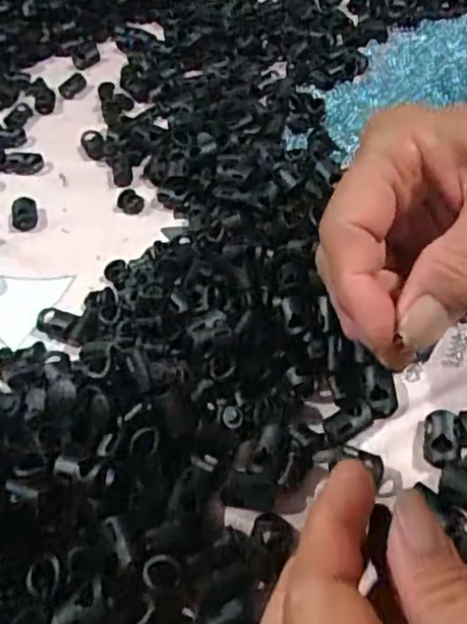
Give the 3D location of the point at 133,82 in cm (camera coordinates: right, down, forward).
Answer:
(-7.0, -16.2, 44.4)

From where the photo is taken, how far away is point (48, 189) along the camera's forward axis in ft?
1.30

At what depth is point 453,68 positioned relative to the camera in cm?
35.8

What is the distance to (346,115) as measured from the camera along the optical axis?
0.37 metres

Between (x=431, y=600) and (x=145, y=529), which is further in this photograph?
(x=145, y=529)

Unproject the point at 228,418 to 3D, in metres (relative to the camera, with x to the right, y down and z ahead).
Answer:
(-0.001, 0.041, 0.266)

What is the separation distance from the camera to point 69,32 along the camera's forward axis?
19.30 inches

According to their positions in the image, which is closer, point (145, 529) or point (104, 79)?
point (145, 529)

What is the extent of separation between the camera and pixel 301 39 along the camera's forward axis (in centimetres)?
43.2

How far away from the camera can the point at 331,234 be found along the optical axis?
0.22 metres

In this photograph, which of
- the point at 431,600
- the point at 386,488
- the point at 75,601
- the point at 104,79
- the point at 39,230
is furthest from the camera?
the point at 104,79

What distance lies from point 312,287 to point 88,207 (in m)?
0.16

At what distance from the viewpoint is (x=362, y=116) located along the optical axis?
0.37 m

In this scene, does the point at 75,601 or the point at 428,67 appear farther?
the point at 428,67

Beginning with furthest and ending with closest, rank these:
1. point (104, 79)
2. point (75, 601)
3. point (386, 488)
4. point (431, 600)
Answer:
point (104, 79), point (386, 488), point (75, 601), point (431, 600)

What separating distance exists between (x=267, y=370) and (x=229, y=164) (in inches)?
4.94

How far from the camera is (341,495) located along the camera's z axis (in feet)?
0.56

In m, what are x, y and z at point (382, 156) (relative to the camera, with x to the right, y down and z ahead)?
(0.052, -0.054, 0.214)

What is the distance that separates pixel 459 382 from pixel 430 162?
0.324 ft

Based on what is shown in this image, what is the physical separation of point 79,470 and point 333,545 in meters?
0.12

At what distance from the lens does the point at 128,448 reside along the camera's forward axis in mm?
251

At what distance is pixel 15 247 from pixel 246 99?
167mm

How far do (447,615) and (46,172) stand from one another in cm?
34.3
